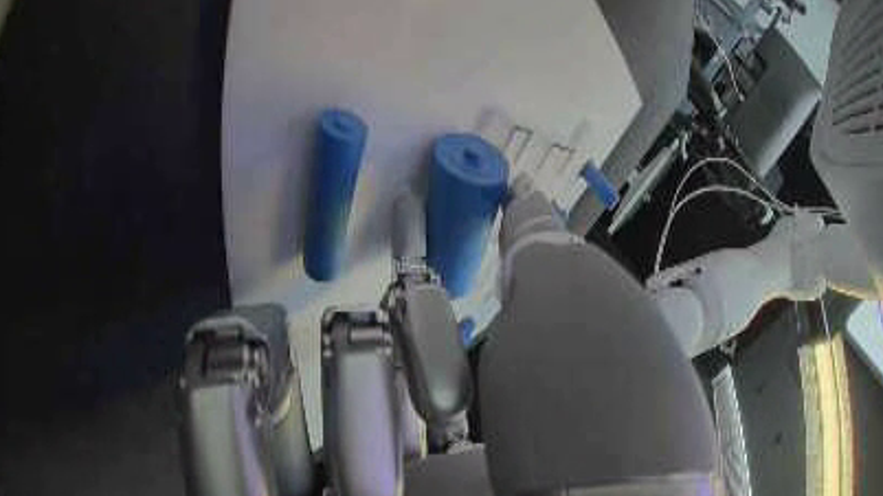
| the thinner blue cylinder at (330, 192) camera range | 8 cm |
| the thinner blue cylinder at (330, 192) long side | 5 cm |
